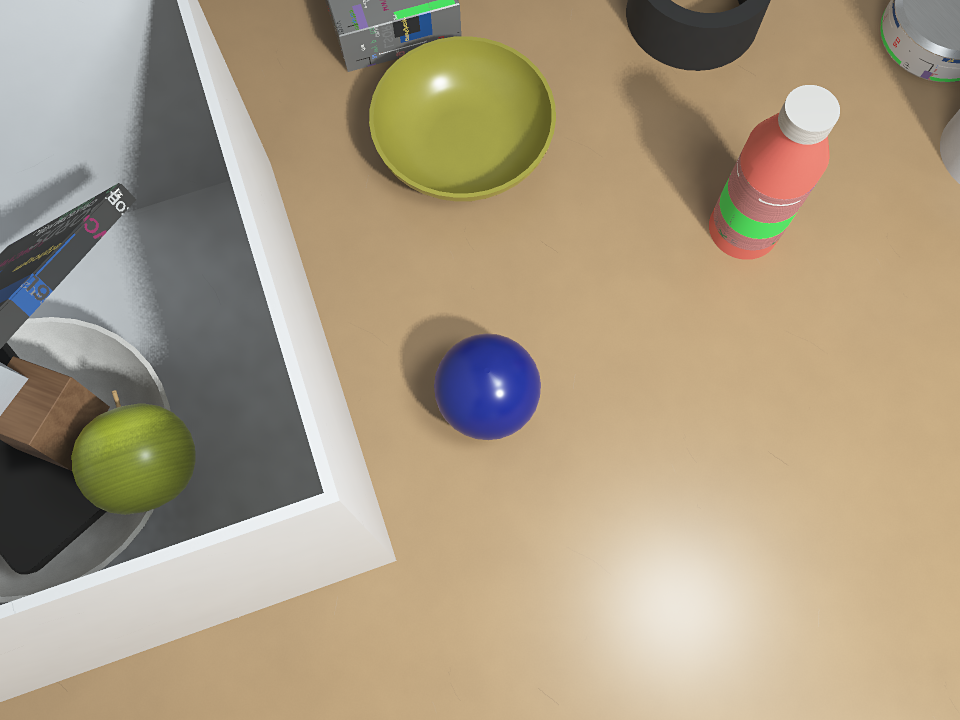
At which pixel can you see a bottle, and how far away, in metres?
(775, 174), 0.529 metres

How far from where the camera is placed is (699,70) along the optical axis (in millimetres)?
677

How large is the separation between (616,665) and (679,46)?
430mm

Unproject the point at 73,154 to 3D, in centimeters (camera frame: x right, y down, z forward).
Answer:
(-25.5, -12.9, 56.8)

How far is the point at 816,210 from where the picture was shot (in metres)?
0.64

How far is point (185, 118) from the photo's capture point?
0.57m

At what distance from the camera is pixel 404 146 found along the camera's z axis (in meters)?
0.65

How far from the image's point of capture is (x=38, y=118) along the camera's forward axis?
53.0 centimetres

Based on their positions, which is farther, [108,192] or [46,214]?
[46,214]

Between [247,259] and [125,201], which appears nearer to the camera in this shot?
[125,201]

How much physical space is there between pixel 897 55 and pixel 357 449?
48.7 cm

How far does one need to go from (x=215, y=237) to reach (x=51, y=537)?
22.8 cm

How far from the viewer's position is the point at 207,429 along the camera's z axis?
592 mm

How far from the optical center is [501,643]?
1.804 feet

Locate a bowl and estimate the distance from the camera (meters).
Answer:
(462, 118), 0.663 meters

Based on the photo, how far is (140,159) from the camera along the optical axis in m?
0.59

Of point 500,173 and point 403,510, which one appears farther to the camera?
point 500,173

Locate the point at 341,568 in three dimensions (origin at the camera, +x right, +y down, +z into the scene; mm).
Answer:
(-79, 119, 519)

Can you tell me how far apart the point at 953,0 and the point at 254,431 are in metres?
0.58
